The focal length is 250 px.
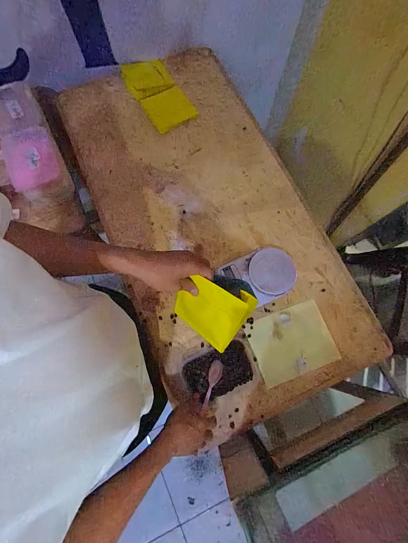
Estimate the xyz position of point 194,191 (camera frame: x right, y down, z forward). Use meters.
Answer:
(-0.029, -0.241, 0.759)

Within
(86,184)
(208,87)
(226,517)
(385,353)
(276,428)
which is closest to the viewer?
(276,428)

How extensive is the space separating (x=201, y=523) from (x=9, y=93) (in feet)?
5.933

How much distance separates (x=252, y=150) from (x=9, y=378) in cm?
84.3

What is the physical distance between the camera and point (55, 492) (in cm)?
19.5

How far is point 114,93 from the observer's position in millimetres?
840

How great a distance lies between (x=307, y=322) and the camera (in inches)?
26.76

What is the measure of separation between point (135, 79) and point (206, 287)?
32.19 inches

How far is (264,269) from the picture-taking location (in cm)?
67.4

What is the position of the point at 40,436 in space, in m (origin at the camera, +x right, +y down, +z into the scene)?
(-0.125, 0.127, 0.195)

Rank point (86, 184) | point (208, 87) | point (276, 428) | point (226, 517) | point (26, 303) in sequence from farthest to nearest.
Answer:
point (226, 517)
point (208, 87)
point (86, 184)
point (276, 428)
point (26, 303)

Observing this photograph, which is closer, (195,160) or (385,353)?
(385,353)

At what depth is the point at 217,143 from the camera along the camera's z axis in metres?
0.821

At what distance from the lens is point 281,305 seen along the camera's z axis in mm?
686

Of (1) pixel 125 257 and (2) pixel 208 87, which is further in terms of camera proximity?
(2) pixel 208 87

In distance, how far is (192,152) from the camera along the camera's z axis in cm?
80.6

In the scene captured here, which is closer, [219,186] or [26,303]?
[26,303]

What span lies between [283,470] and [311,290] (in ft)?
1.368

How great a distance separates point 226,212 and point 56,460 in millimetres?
668

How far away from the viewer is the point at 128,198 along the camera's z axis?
0.757 m

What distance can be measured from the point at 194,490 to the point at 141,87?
168.9 cm

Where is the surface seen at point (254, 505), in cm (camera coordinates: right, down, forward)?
(8.8, 41.0, 44.8)

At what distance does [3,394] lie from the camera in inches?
7.10
